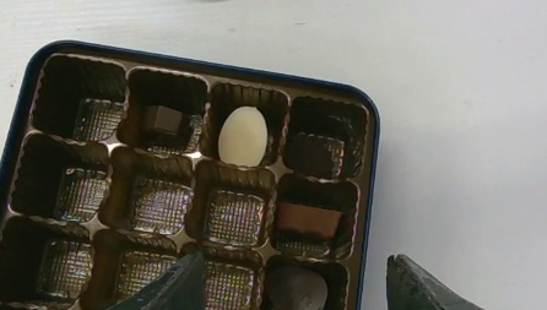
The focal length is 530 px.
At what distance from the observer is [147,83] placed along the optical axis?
0.964 feet

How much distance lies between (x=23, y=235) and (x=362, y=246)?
172 mm

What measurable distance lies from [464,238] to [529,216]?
0.151ft

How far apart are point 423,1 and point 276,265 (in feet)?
0.69

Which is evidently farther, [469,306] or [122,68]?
[122,68]

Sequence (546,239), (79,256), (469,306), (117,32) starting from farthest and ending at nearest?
(117,32) → (546,239) → (79,256) → (469,306)

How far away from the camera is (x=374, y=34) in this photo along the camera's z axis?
35.5 cm

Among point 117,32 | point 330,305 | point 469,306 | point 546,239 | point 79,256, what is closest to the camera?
point 469,306

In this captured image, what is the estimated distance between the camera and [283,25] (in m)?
0.35

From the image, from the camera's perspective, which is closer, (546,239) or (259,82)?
(259,82)

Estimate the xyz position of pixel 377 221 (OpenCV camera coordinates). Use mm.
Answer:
(63, 40, 318)

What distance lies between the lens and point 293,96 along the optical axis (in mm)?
282

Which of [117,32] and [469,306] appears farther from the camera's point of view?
[117,32]

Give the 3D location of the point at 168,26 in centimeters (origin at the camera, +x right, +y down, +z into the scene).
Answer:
(-6.6, -8.1, 35.0)

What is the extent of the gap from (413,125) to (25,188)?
22.7 centimetres

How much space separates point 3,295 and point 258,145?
150 millimetres

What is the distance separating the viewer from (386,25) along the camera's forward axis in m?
0.36

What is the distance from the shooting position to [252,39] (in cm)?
35.0

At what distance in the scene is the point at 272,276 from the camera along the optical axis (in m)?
0.28

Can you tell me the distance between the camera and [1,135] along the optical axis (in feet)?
1.06

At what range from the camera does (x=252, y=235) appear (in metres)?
0.30

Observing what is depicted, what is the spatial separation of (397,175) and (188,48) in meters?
0.15

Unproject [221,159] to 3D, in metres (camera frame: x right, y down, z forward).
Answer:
(-0.029, 0.003, 0.303)
